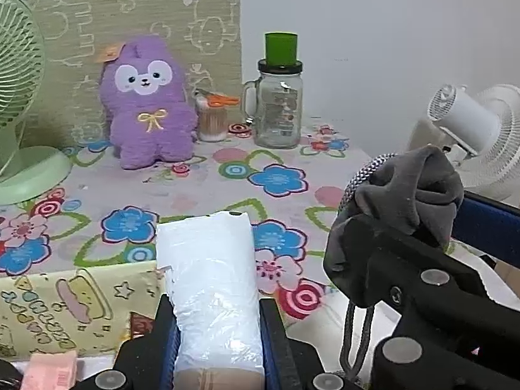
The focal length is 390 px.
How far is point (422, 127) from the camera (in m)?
0.86
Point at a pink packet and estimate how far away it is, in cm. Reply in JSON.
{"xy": [50, 373], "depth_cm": 23.9}
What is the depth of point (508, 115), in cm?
63.7
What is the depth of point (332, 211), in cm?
47.5
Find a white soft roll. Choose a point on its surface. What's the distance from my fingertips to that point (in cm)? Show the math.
Where the fingertips would meet: pixel (212, 308), depth ≈ 13.1 cm
White soft roll: pixel (204, 254), depth ≈ 11.8 cm
Forward = object depth − fingertip depth = 11.8 − 13.1 = -1.3 cm
Right of the fingertips ≈ -0.2 cm
Down from the fingertips ≈ -2.0 cm
Straight-line distance = √(forward² + right² + down²) = √((-1.3)² + (-0.2)² + (-2.0)²) = 2.4 cm
